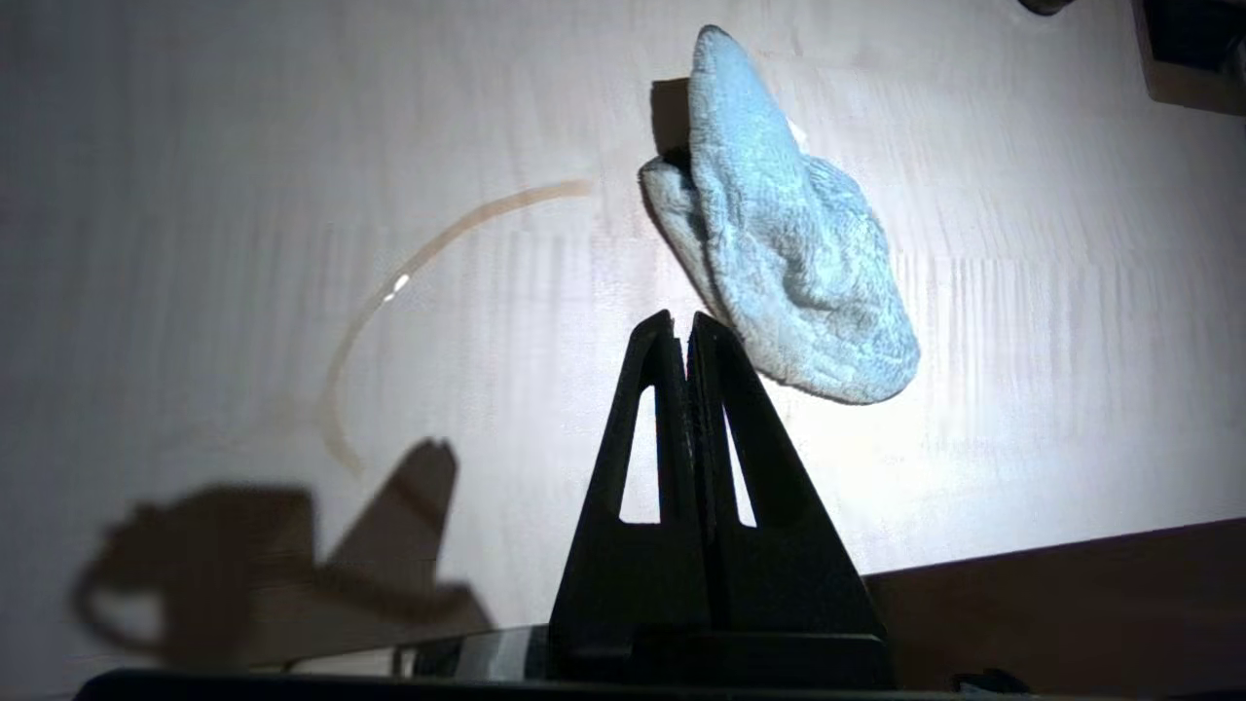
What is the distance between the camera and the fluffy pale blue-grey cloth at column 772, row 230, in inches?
approx. 13.0 in

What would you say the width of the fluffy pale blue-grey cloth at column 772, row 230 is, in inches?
approx. 4.2 in

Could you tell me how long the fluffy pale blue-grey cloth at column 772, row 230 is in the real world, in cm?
approx. 19.4 cm

